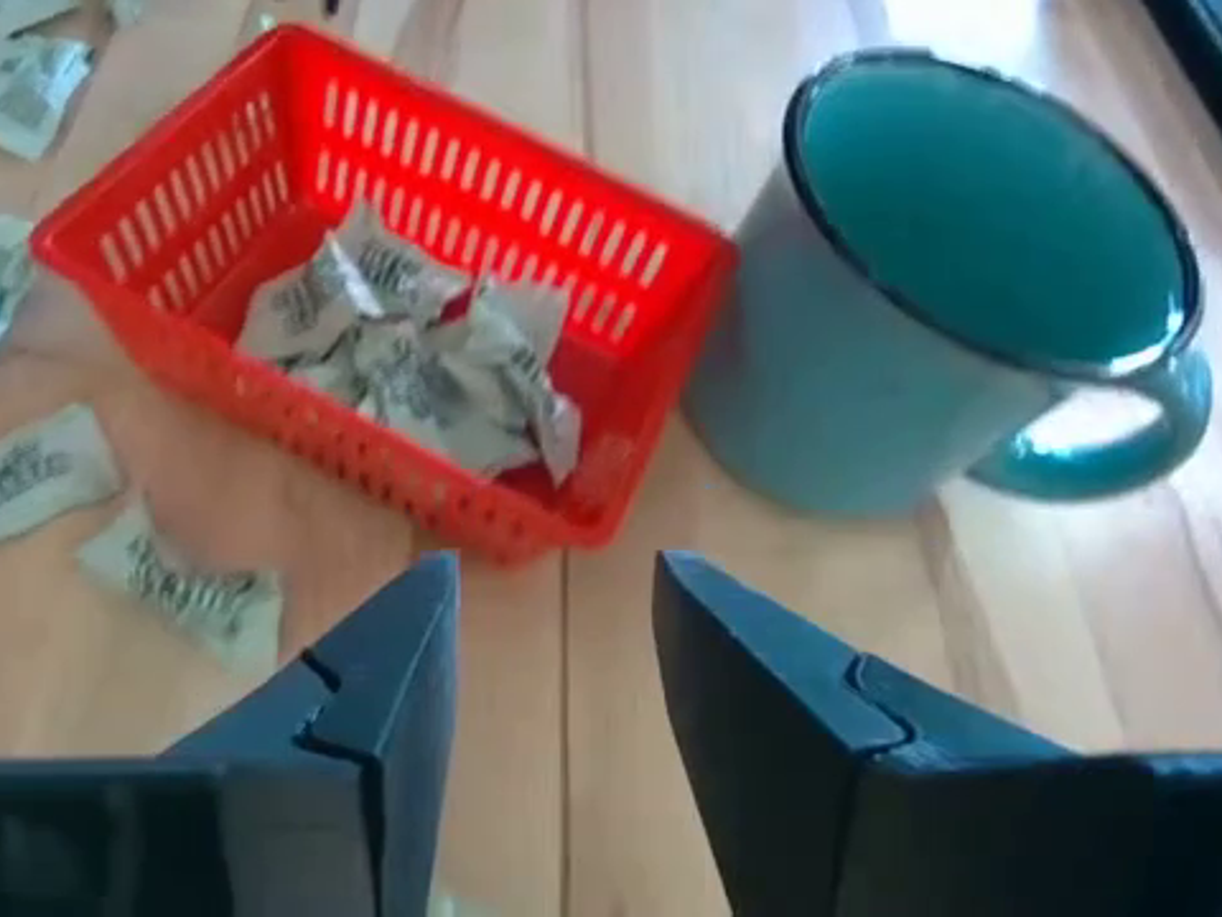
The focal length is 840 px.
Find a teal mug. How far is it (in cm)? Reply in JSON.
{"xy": [968, 278], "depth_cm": 25.8}
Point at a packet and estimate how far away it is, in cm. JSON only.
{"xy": [47, 472], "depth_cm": 21.6}
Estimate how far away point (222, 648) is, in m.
0.206
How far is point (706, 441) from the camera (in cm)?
26.7
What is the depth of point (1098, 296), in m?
0.221
